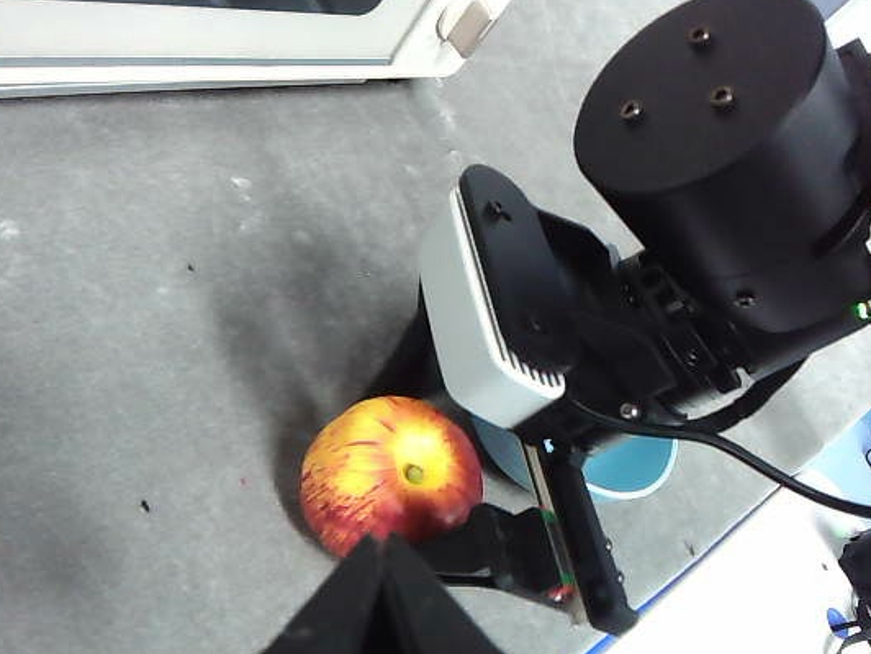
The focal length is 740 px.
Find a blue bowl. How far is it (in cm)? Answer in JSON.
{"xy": [629, 471], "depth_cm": 38.9}
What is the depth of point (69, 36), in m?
0.332
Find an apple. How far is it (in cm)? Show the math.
Position in the image: (390, 467)
Edges: (299, 487), (475, 454)
Span in pixels = sqrt((475 - 299)**2 + (487 - 454)**2) = 179 px
Real span ~ 7.4 cm
Distance = focal length * real span / span in pixels = 740 * 7.4 / 179 = 30.6 cm
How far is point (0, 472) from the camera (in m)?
0.284
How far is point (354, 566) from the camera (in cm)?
10.7
